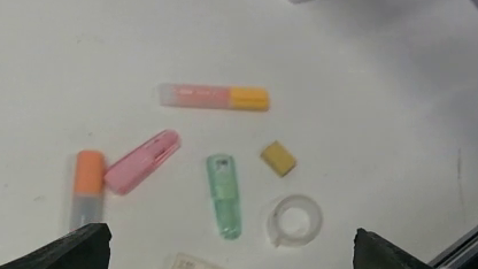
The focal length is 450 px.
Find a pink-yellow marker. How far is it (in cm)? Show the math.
Pixel: (214, 97)
Endpoints: (159, 94), (268, 100)
Span in pixels = √((268 - 159)² + (100 - 94)²) = 109 px
True span ≈ 11.5 cm
Depth = focal length · true span / span in pixels = 450 · 11.5 / 109 = 47.5 cm
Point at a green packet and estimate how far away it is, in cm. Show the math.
Pixel: (222, 196)
Endpoints: (219, 154), (230, 239)
Span in pixels = √((230 - 219)² + (239 - 154)²) = 86 px
True span ≈ 8.6 cm
Depth = focal length · true span / span in pixels = 450 · 8.6 / 86 = 45.0 cm
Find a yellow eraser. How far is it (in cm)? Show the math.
Pixel: (279, 158)
Endpoints: (266, 146), (290, 170)
Span in pixels = √((290 - 266)² + (170 - 146)²) = 34 px
True span ≈ 3.6 cm
Depth = focal length · true span / span in pixels = 450 · 3.6 / 34 = 47.6 cm
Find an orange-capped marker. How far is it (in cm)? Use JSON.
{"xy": [87, 189], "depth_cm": 39.5}
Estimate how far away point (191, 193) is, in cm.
43.7
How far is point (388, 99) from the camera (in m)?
0.556
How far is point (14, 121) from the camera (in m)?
0.417
